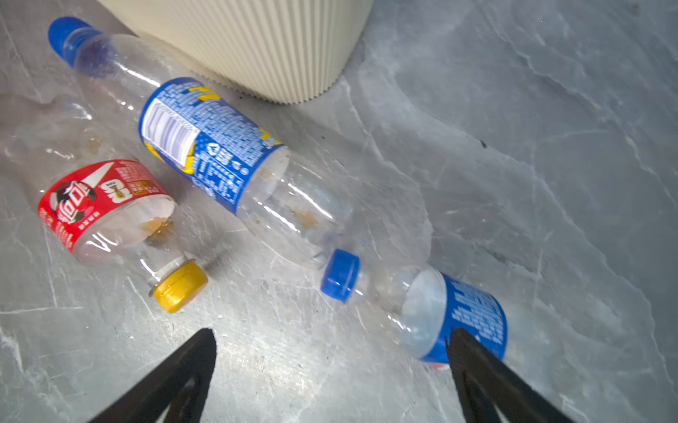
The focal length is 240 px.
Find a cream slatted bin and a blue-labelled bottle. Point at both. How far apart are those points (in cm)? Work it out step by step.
Cream slatted bin: pixel (274, 49), depth ~ 13.1 cm
Blue-labelled bottle: pixel (142, 93), depth ~ 14.7 cm
Offset in the image plane ~ 8.6 cm
Depth offset = 14.7 - 13.1 = 1.6 cm
Distance = sqrt(offset in the image plane**2 + depth offset**2) = sqrt(8.6**2 + 1.6**2) = 8.7 cm
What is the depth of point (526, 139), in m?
0.209
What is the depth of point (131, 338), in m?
0.190
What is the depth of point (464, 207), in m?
0.203
